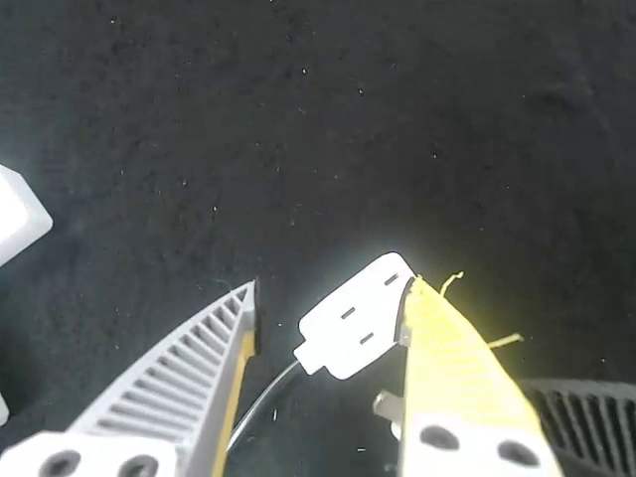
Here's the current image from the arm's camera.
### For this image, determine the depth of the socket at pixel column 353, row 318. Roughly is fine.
I'd say 18 centimeters.

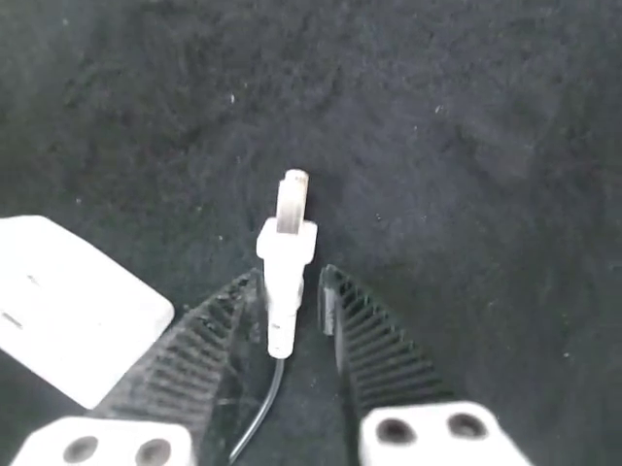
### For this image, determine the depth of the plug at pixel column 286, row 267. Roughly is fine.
I'd say 11 centimeters.

